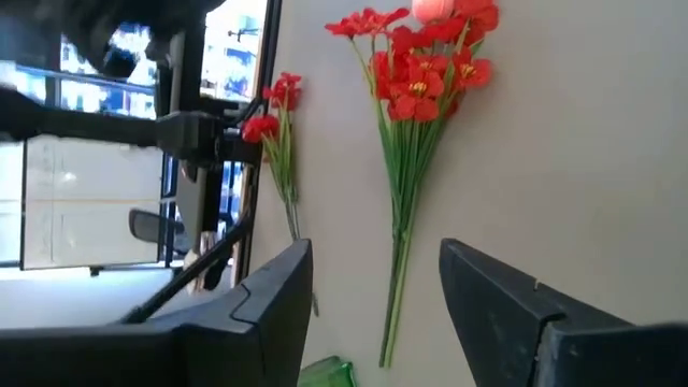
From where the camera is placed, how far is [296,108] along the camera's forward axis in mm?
536

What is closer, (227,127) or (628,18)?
(628,18)

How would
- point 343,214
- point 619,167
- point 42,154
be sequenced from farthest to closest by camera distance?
point 42,154
point 343,214
point 619,167

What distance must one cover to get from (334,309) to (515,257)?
0.803 feet

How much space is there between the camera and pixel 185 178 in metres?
1.210

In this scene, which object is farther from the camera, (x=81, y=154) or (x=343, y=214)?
(x=81, y=154)

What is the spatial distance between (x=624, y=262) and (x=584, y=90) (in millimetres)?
92

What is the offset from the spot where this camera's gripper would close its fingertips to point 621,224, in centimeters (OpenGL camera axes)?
(12.3, 0.3, -6.1)

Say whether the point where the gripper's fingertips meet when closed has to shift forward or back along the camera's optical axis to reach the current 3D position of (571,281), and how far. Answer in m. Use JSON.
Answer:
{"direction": "forward", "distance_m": 0.080}

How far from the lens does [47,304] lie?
281.3 centimetres

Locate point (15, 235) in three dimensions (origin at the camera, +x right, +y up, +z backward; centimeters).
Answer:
(-255.7, -32.5, -264.3)

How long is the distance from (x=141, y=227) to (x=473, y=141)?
3.066 meters

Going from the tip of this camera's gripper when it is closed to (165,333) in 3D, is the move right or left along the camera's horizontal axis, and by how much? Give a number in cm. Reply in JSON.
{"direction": "left", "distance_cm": 3.0}

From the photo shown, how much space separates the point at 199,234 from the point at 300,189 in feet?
1.993

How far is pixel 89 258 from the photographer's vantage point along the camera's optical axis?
2.805 metres

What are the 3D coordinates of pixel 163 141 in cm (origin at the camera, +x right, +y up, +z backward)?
(-29.6, 8.3, -55.2)

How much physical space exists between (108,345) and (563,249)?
214mm

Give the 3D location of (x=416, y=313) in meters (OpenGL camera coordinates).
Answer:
(0.055, -0.100, -0.290)

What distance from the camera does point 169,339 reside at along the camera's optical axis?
0.115 feet

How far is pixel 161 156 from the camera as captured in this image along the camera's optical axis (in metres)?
2.935

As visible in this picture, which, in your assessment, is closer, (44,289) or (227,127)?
(227,127)

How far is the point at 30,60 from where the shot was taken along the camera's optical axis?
107.18 inches

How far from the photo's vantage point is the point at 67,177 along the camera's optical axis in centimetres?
265.4

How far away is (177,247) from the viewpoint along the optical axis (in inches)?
113.19

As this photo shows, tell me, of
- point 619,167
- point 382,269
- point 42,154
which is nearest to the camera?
point 619,167

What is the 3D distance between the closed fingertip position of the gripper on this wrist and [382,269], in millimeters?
232

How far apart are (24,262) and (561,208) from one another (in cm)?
361.6
